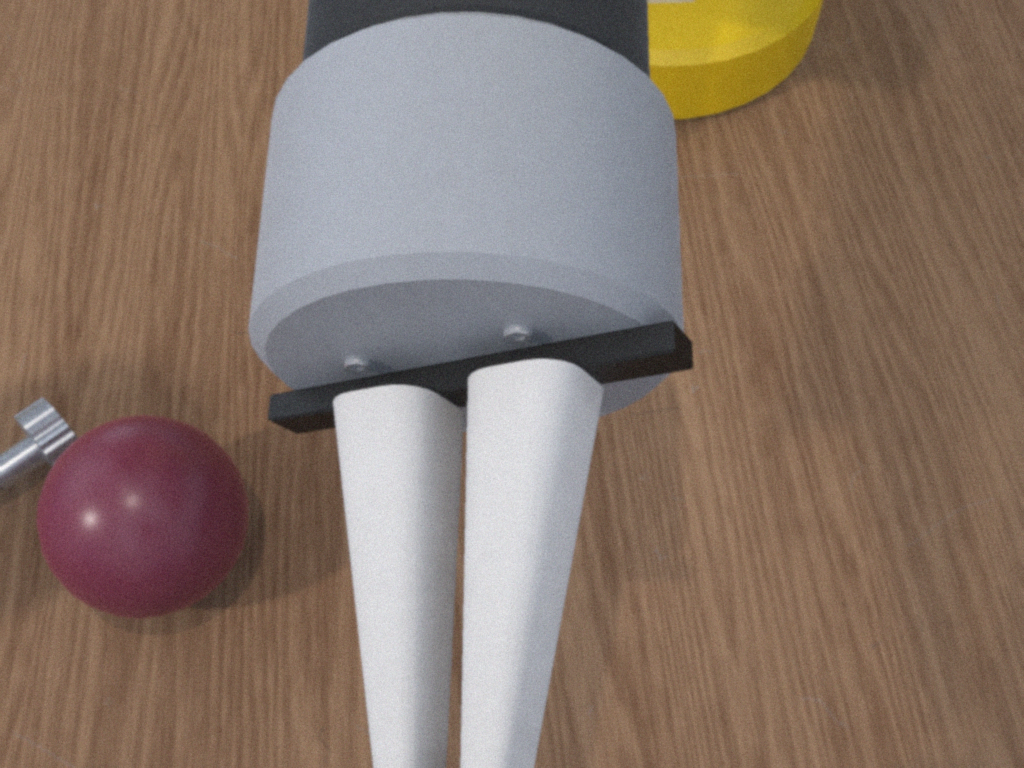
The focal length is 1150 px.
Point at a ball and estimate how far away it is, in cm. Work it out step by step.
Position in the image: (142, 516)
Edge pixels: (48, 563), (237, 469)
Apparent span = √((237 - 48)² + (563 - 469)²) = 211 px
Real span ≈ 5.4 cm
Distance from the camera = focal length · real span / apparent span = 1150 · 5.4 / 211 = 29.4 cm
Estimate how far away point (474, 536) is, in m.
0.195
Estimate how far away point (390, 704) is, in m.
0.194
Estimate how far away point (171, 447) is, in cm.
30.8
